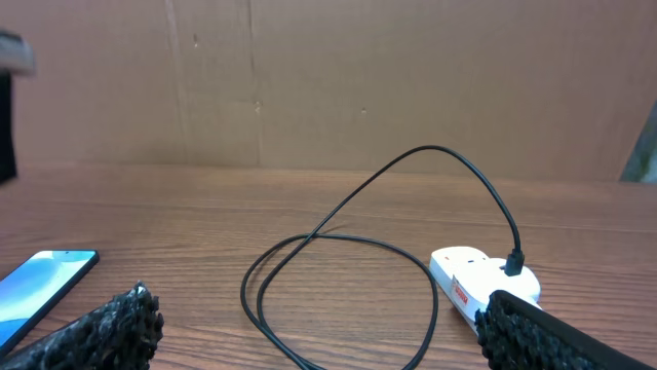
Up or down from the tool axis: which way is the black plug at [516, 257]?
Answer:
down
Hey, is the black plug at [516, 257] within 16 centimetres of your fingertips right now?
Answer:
no
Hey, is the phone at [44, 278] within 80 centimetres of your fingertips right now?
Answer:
yes
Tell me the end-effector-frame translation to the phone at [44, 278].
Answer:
left: 30.1 centimetres / down: 16.6 centimetres / forward: 20.4 centimetres
